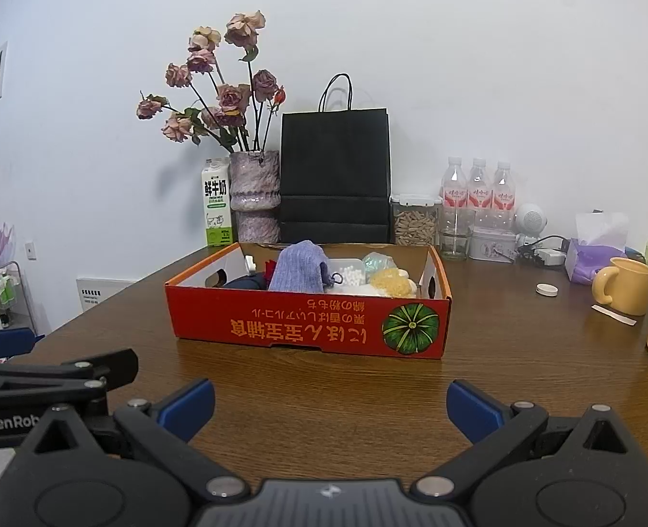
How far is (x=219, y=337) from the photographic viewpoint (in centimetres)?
40.1

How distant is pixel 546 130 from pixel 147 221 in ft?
3.93

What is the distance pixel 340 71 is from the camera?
2.666 feet

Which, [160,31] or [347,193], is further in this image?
[160,31]

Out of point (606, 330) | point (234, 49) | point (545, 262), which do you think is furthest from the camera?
point (234, 49)

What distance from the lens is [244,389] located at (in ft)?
1.04

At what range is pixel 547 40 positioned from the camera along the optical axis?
0.65m

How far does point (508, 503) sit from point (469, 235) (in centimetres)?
75.4

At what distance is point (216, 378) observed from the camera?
13.18 inches

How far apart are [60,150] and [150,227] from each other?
0.60 meters

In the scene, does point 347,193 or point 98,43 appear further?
point 98,43

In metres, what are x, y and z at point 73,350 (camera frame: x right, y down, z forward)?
(-0.335, 0.107, 0.379)

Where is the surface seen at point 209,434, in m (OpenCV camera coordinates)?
(-0.095, 0.137, 0.256)

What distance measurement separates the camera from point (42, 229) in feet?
4.02

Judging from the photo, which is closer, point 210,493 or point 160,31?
point 210,493

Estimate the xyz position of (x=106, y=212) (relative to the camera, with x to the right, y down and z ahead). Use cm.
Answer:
(-77.9, -20.1, 110.6)

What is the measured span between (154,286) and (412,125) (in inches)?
26.76

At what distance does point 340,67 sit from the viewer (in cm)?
81.0

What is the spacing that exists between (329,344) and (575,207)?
783 millimetres

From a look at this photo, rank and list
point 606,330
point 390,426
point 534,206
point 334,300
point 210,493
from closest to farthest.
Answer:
point 210,493, point 390,426, point 334,300, point 606,330, point 534,206

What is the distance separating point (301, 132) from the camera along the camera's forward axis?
784 mm

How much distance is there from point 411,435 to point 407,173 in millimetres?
707

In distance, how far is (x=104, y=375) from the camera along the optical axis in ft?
0.45
